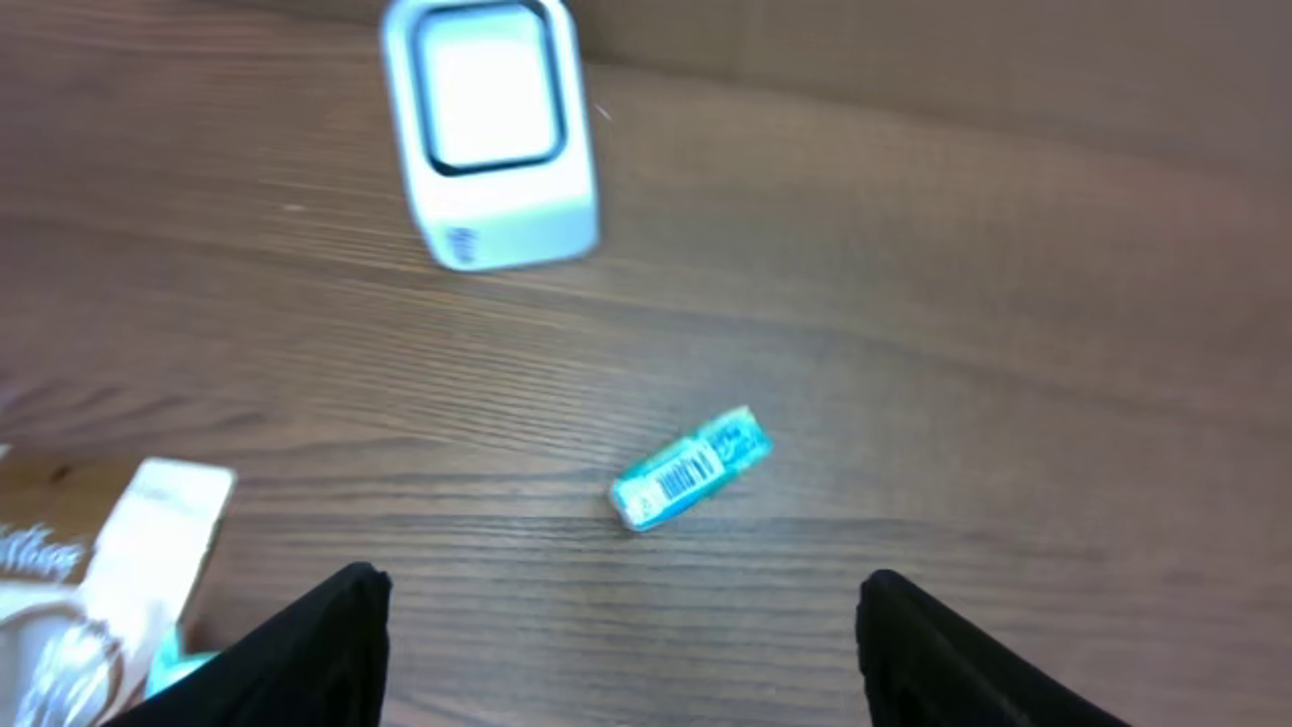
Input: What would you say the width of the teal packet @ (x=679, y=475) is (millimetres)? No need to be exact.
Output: 27 millimetres.
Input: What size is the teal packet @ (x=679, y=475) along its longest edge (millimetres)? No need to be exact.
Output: 74 millimetres.
